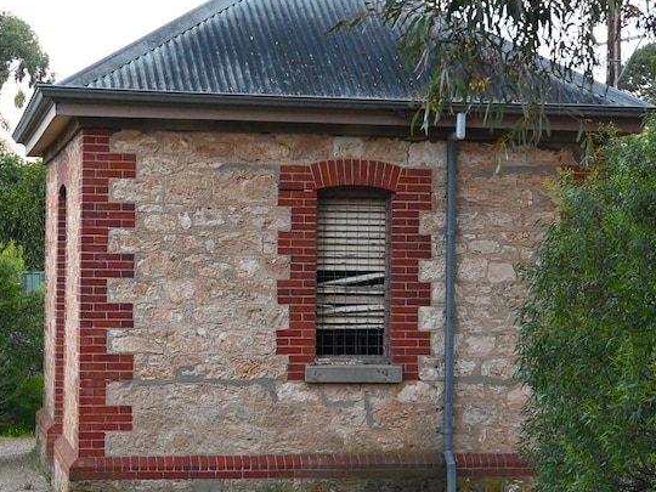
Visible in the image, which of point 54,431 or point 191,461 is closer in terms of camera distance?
point 191,461

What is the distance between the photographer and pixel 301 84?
36.7ft

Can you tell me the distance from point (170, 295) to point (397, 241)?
2063 mm

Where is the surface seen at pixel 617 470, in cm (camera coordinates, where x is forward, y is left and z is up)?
(716, -163, -126)

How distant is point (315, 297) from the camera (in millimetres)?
11143

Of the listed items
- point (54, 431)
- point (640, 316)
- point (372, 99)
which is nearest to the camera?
point (640, 316)

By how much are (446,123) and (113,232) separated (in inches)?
121

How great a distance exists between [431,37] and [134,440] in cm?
451

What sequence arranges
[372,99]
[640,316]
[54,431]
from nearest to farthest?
1. [640,316]
2. [372,99]
3. [54,431]

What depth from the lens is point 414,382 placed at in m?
11.3

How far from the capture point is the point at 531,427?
8.33 meters

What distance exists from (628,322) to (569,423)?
0.83 m

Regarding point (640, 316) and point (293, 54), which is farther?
point (293, 54)

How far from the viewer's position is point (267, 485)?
11.0m

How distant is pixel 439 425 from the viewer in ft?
37.3

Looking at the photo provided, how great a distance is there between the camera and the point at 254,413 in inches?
436

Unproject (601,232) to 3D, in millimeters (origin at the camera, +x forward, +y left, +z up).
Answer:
(7616, -1642, 80)

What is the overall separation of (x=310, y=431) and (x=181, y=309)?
156 centimetres

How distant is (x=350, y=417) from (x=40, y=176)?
17.0 m

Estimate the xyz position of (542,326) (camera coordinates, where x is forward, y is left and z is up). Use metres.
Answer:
(8.12, -1.37, -0.51)

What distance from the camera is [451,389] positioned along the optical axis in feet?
37.2

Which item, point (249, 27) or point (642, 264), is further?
point (249, 27)

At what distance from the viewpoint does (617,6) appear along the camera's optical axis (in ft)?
30.7
